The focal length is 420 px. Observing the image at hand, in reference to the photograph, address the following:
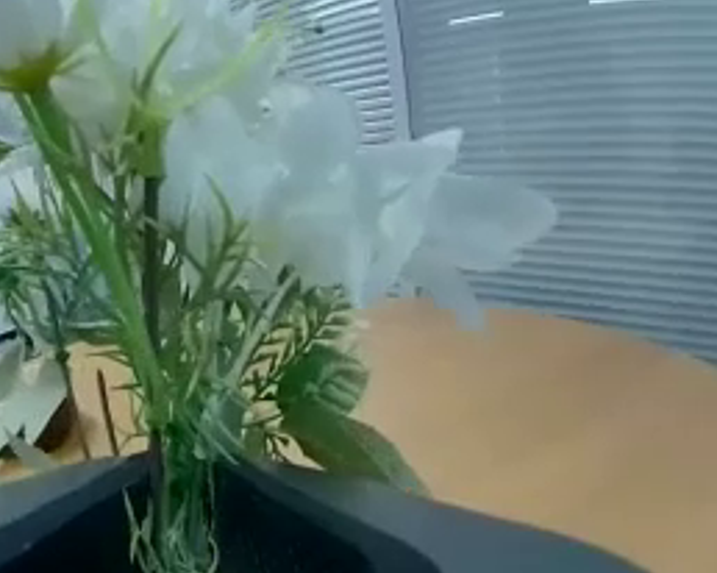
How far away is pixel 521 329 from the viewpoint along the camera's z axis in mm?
631

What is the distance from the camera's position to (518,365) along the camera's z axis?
52.9 centimetres

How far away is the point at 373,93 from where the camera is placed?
776 millimetres

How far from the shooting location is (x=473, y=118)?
2.387ft

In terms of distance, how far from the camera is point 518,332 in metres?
0.621

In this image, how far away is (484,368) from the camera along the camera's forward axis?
1.727 feet

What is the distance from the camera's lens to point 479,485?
339 millimetres

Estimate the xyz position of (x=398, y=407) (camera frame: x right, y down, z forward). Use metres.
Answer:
(0.044, 0.123, 0.445)

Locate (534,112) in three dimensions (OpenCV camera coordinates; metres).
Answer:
(0.302, -0.272, 0.687)

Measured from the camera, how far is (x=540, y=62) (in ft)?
2.149
